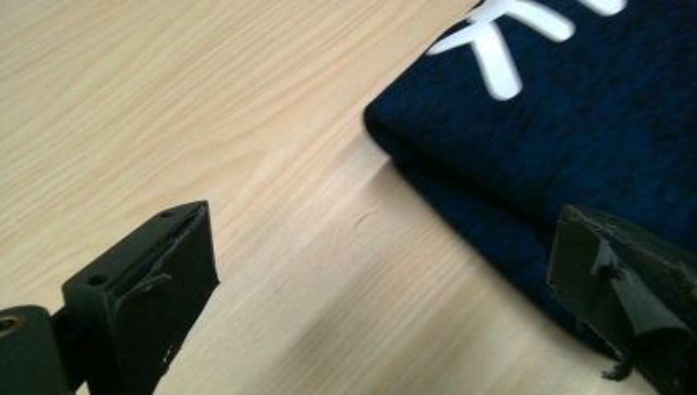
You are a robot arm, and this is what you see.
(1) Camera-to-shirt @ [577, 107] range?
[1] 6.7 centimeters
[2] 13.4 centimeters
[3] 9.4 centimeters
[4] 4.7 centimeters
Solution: [2]
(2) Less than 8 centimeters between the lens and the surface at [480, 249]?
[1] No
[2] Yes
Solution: [1]
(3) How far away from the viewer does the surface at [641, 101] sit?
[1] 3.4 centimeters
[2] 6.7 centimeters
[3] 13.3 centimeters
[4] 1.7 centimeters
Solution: [3]
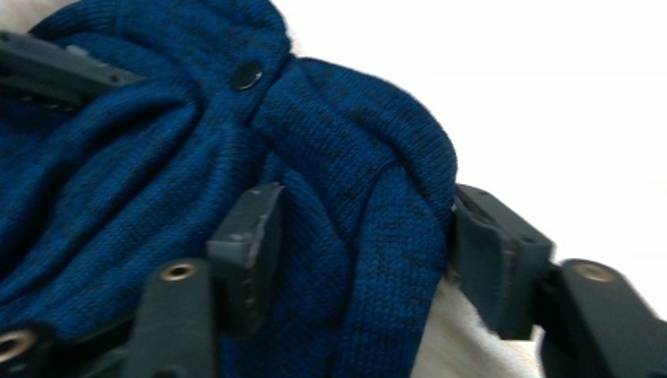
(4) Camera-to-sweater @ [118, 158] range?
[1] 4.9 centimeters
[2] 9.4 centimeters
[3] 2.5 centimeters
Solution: [2]
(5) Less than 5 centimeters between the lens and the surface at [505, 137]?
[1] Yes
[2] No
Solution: [2]
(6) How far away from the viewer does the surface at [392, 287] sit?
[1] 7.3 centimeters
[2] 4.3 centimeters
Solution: [1]
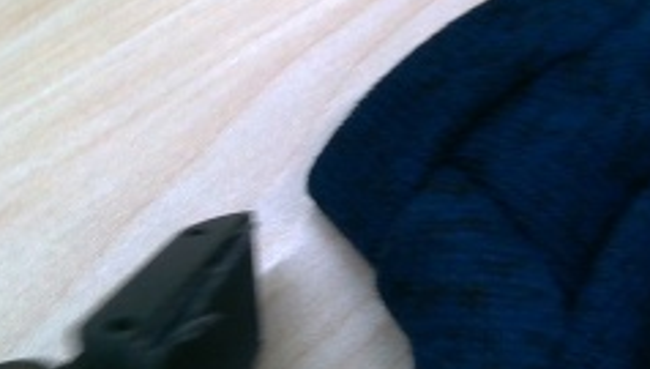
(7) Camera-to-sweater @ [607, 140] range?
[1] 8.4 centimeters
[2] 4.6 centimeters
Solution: [1]
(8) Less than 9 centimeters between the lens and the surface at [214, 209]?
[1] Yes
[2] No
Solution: [2]
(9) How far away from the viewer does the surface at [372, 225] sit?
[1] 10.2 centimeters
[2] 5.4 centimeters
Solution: [1]
